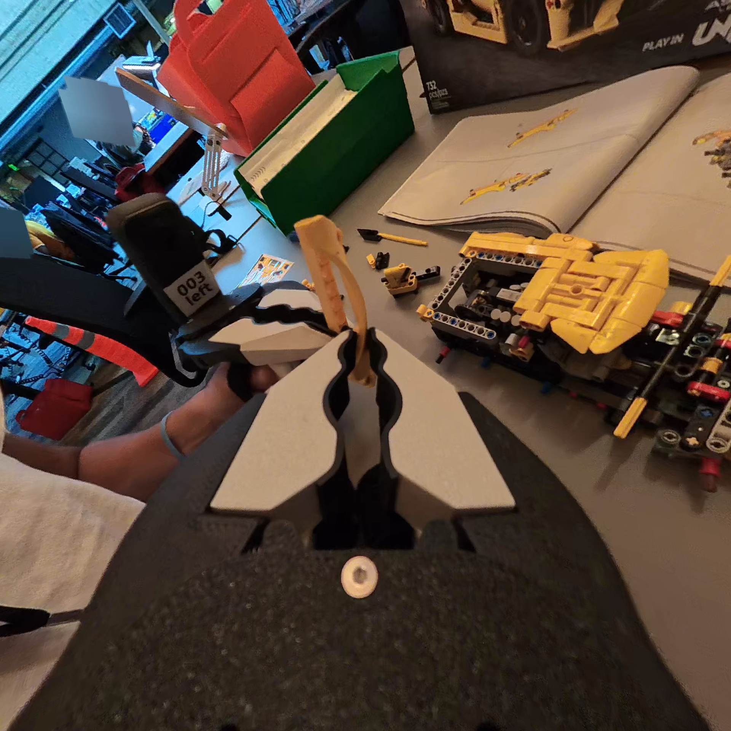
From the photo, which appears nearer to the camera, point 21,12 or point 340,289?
point 340,289

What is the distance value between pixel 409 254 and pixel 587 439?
26.6 centimetres

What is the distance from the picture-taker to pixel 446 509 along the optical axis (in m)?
0.064

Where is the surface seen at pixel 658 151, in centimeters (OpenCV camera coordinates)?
(24.1, -17.6, 25.2)

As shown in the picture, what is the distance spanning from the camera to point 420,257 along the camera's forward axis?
0.357 meters

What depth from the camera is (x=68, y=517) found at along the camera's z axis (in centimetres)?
21.1

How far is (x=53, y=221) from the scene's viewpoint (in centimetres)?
315.5

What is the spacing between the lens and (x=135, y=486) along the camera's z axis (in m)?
0.316

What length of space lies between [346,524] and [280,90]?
1.085 meters

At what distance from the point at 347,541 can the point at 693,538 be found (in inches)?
7.60

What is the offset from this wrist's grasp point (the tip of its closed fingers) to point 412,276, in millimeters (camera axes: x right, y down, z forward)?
(51, -79, 173)

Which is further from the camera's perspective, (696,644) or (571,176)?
(571,176)

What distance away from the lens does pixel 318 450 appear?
0.251 ft

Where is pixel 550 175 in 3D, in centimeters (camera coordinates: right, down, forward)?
(17.0, -17.5, 28.2)

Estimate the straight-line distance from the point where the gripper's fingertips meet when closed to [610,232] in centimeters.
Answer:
22.7

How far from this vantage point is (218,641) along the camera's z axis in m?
0.043

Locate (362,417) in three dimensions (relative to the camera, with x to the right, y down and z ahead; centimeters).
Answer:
(-0.3, 4.9, 28.9)

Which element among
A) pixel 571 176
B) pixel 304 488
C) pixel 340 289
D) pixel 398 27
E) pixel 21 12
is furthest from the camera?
pixel 21 12

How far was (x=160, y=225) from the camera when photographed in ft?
0.682

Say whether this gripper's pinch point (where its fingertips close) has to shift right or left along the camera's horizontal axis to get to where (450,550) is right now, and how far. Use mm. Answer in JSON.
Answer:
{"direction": "right", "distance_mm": 16}

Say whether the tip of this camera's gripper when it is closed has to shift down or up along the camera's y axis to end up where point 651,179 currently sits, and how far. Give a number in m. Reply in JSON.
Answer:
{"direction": "up", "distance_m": 0.132}

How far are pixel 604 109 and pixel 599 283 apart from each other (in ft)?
0.842

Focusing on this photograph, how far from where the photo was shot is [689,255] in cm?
20.8

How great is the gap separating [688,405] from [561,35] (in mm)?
418

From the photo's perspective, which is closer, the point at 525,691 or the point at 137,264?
the point at 525,691

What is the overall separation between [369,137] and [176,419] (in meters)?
0.487

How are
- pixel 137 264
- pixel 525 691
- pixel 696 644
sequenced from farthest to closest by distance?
pixel 137 264 → pixel 696 644 → pixel 525 691
